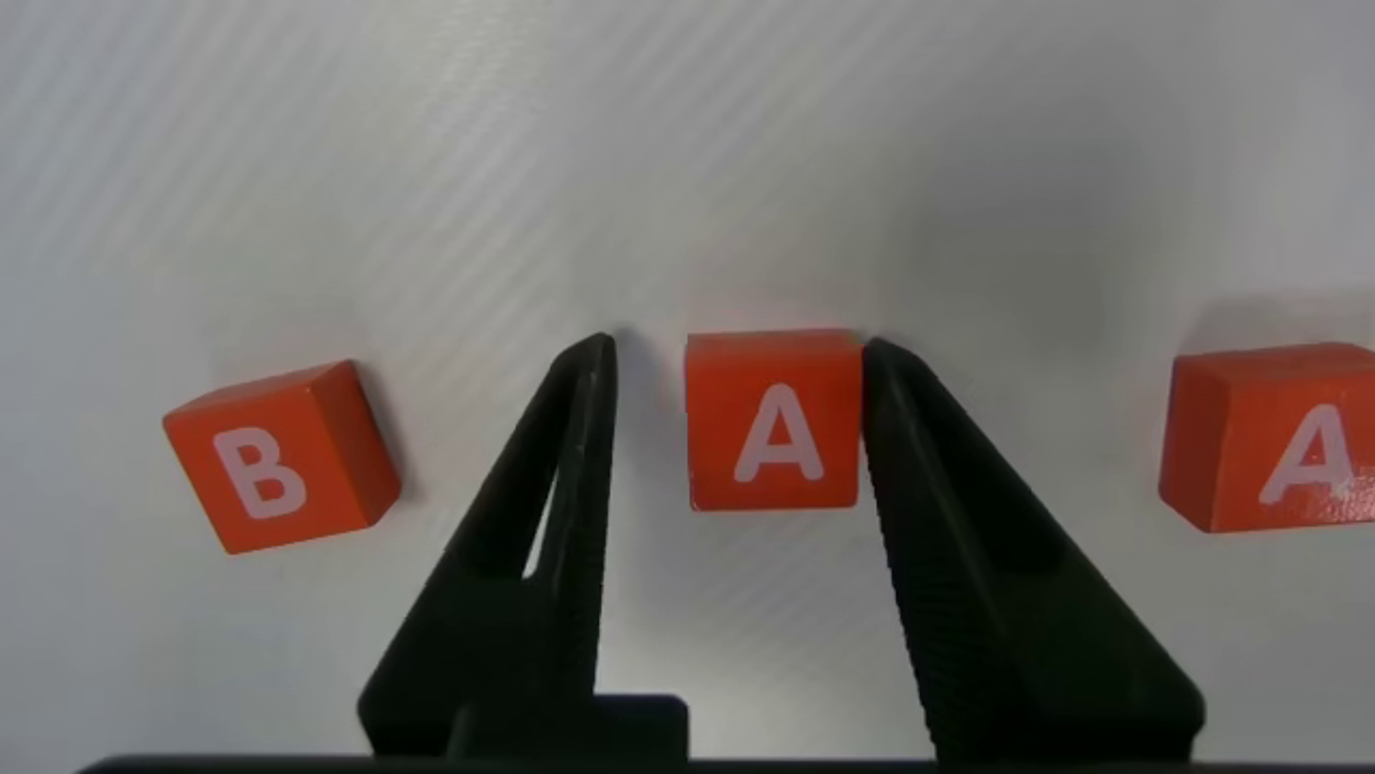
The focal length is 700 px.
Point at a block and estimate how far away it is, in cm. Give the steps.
Position in the image: (776, 420)
Edges: (773, 332), (773, 508)
Apparent size = 508 - 332 = 176 px
Physical size ~ 3.1 cm
Distance = focal length * physical size / apparent size = 700 * 3.1 / 176 = 12.3 cm
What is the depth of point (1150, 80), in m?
0.112
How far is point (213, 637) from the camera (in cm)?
15.3
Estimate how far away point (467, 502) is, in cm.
14.1
